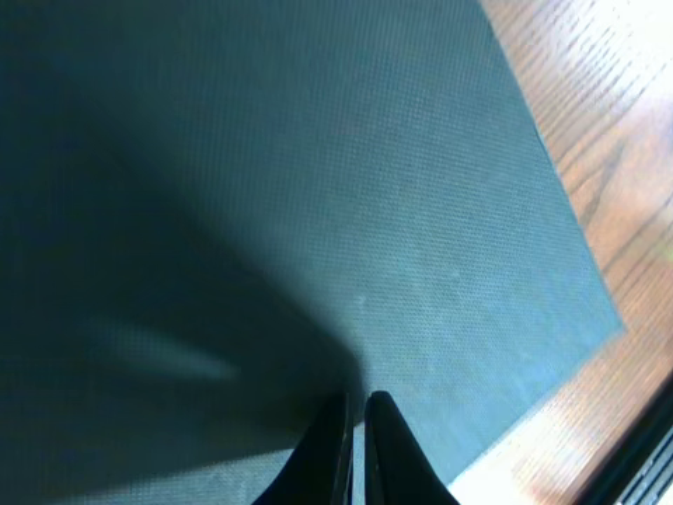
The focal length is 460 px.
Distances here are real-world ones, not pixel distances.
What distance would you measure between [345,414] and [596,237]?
0.24 meters

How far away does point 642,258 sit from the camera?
0.29 metres

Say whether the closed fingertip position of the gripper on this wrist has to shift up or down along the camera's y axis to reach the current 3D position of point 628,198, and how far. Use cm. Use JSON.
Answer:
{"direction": "up", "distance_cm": 6.7}

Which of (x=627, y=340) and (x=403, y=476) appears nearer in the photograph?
(x=403, y=476)

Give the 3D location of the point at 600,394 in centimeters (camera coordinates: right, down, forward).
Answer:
(18.7, 10.1, 31.1)

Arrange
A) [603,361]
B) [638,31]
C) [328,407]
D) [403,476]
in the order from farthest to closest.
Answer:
[603,361] → [638,31] → [328,407] → [403,476]

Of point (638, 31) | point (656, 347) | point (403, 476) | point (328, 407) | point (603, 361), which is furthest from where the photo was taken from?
point (656, 347)

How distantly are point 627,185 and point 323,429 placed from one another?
27.0cm

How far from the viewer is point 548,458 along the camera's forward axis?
0.31m

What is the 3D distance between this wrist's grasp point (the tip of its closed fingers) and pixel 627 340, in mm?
293

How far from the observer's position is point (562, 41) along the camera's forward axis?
218 millimetres

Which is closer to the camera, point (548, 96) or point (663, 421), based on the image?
point (548, 96)

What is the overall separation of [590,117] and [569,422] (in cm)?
20.4

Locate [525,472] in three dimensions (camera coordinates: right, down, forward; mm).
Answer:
(128, 149, 300)

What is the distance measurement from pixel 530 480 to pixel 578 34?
11.04 inches

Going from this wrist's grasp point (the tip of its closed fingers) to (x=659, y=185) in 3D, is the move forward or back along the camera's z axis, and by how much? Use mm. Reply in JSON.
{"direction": "forward", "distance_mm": 182}

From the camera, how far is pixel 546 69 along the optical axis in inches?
8.62

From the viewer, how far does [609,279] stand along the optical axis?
0.921 feet

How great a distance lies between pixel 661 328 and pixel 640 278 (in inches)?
2.29

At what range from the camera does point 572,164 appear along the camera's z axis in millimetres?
243

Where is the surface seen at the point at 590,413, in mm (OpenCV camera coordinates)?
(181, 114, 313)

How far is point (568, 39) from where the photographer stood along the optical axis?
21.9 cm

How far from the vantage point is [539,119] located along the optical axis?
22.6 centimetres

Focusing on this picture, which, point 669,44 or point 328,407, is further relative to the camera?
point 669,44

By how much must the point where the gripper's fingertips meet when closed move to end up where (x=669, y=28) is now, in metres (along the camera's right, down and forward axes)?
(0.183, -0.160, 0.149)

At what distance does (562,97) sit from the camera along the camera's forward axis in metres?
0.23
